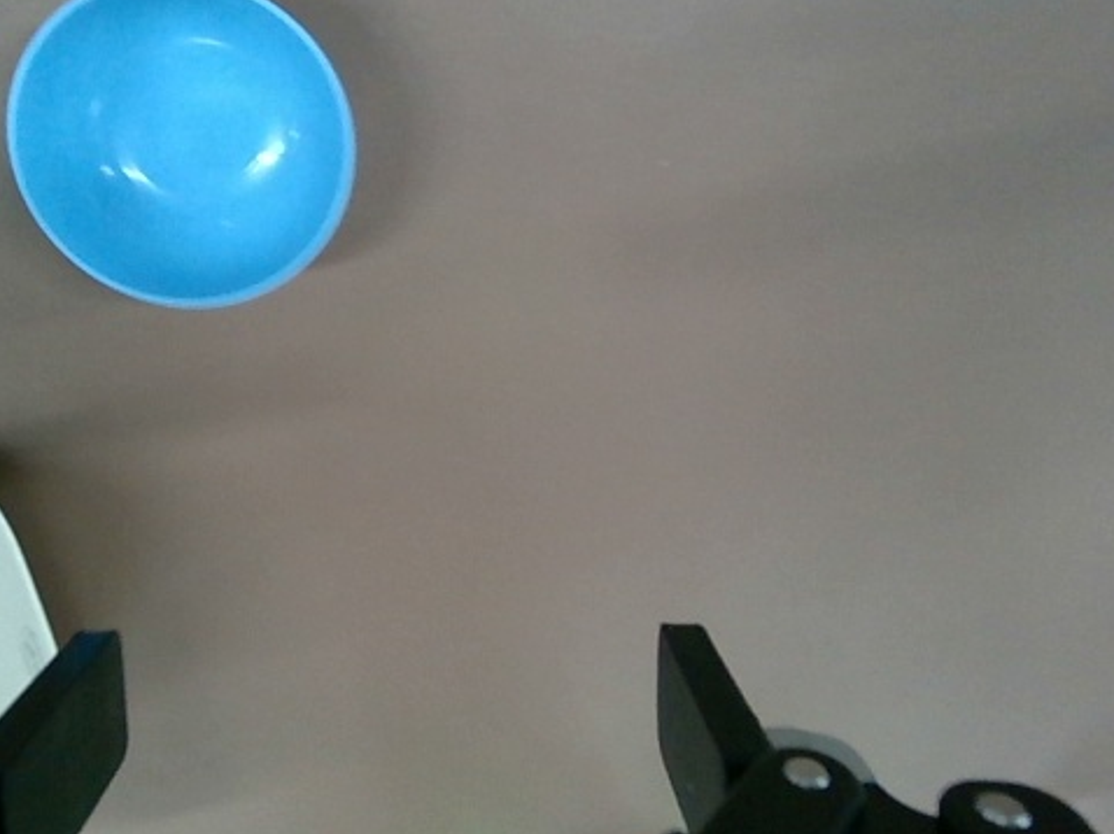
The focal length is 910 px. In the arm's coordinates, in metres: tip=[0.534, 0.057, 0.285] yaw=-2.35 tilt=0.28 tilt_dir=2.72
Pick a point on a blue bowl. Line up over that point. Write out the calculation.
Blue bowl: at (182, 147)
Going straight down, the gripper lands at: (368, 227)
Error right in the picture ≈ -0.082 m
Error up in the picture ≈ 0.044 m
Picture right, in the arm's axes = (cos(yaw), sin(yaw)) = (cos(-2.35), sin(-2.35)) = (-0.703, -0.711)
Picture up, in the arm's axes = (-sin(yaw), cos(yaw)) = (0.711, -0.703)
Move = error right * picture right + error up * picture up = -0.082 * (-0.703, -0.711) + 0.044 * (0.711, -0.703) = (0.089, 0.027) m
Goal = tip + move = (0.534, 0.057) + (0.089, 0.027) = (0.623, 0.084) m
Distance to move = sqrt(0.089^2 + 0.027^2) = 0.093 m
Already lined up (within 0.02 m)? 0.093 >= 0.02, so no
